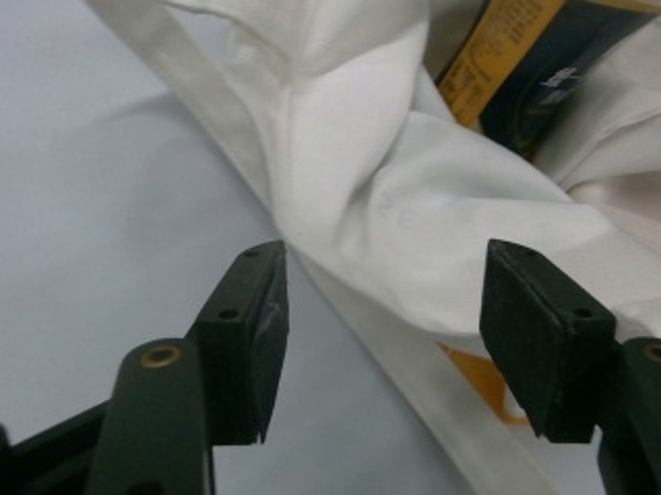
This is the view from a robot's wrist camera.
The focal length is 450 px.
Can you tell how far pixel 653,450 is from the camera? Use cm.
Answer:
5 cm
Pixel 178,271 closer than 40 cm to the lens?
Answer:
yes
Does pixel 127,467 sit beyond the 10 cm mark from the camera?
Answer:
no
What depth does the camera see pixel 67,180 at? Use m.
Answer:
0.20 m
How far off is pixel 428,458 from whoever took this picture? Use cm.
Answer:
18 cm
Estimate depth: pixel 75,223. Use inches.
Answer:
8 in
